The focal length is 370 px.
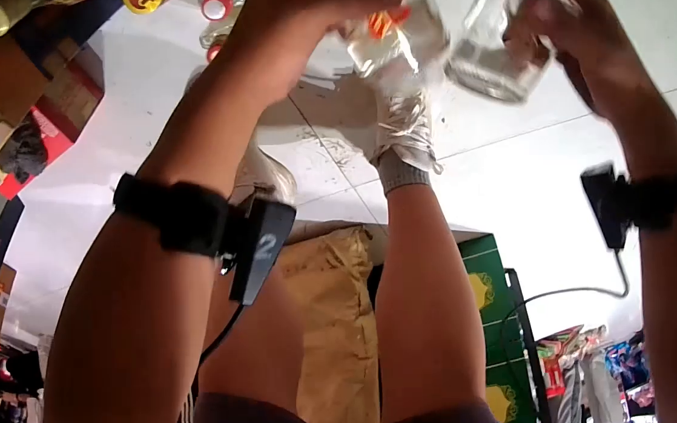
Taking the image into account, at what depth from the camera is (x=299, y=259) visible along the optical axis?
0.812 m

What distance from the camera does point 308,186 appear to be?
2.345 feet

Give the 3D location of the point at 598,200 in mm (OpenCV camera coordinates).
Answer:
(207, -9, 245)

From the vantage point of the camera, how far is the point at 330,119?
23.24 inches

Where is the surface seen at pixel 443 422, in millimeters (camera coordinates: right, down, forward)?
(96, 198, 299)

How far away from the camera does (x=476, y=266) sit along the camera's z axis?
33.81 inches

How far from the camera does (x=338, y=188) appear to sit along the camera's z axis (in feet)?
2.384

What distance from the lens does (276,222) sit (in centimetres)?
22.9

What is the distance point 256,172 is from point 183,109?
37.3 cm

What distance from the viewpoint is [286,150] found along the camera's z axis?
2.096ft

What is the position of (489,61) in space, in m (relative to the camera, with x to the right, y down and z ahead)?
(0.108, -0.110, 0.239)

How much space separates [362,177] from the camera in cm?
70.7

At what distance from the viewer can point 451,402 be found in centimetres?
30.6
